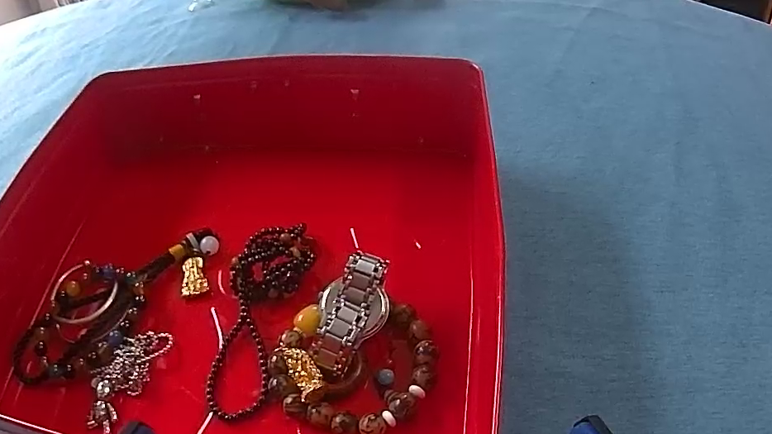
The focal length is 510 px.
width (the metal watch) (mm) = 31
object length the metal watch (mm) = 54
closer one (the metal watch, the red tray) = metal watch
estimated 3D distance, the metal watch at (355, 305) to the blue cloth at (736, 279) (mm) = 226
